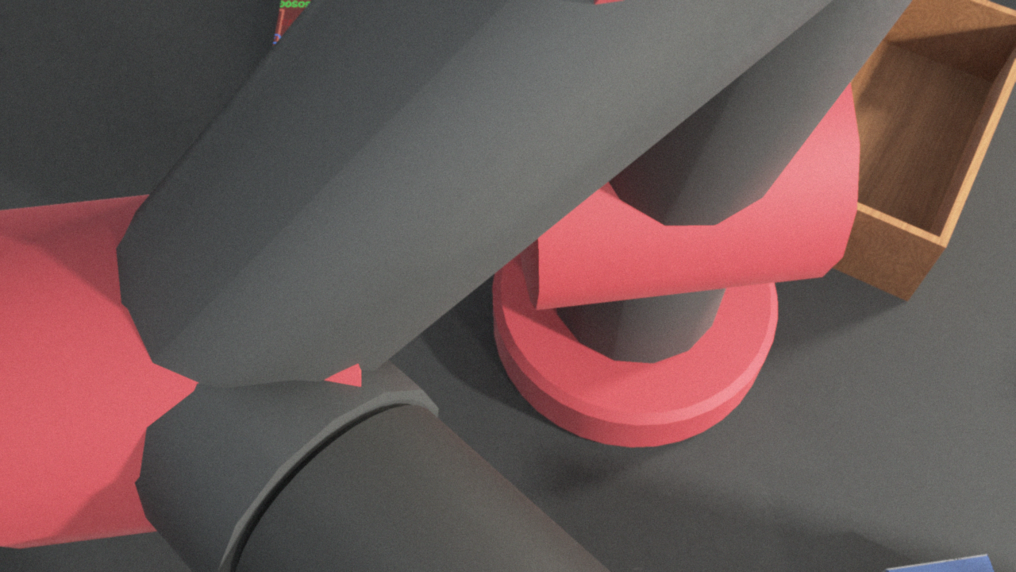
In the actual world, point (126, 86) is how far from point (685, 267)?
Answer:
381 mm
Say the depth of point (489, 317).
Answer:
502 mm
Calculate the distance from point (568, 173) to point (963, 143).
Answer:
422 mm
Is point (126, 86) nearer the camera than point (0, 376) is?
Answer:
nope
Report the depth value at point (685, 267).
Answer:
355 mm
